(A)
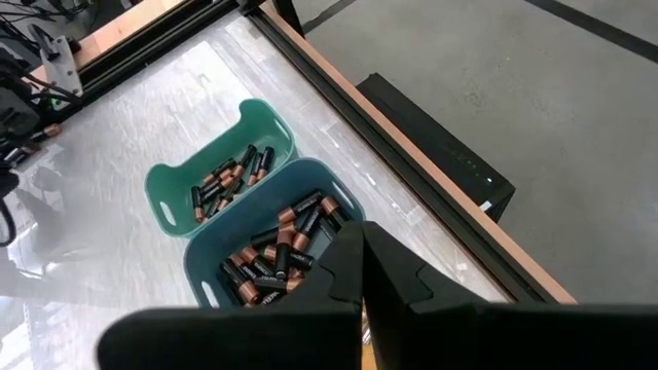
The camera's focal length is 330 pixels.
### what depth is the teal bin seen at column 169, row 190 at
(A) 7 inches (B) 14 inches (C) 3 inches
B

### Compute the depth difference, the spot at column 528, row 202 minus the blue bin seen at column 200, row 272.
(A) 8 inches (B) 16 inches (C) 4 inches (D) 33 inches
D

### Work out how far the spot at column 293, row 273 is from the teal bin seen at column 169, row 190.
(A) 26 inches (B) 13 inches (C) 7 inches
C

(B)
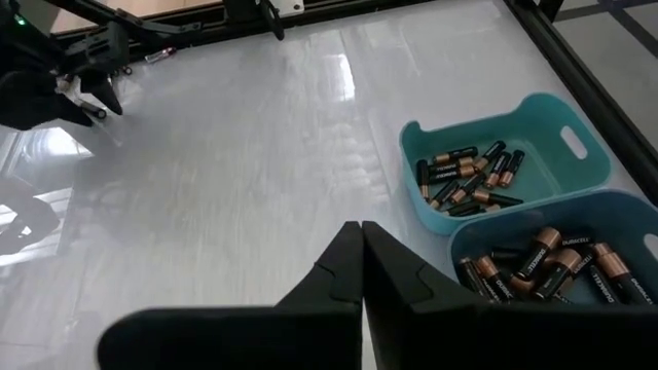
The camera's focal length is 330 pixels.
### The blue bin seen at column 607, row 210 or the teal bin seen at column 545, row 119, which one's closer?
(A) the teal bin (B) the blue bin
B

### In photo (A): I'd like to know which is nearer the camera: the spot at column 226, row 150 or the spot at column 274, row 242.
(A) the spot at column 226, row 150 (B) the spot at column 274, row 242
B

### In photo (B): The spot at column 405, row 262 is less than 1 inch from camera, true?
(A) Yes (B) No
B

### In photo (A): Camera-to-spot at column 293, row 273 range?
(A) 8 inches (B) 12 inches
B

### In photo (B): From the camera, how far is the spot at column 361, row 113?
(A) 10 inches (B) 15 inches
B

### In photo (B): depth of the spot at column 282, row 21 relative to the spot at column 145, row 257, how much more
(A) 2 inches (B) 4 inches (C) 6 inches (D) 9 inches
C

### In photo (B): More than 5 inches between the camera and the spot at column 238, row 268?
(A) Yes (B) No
A

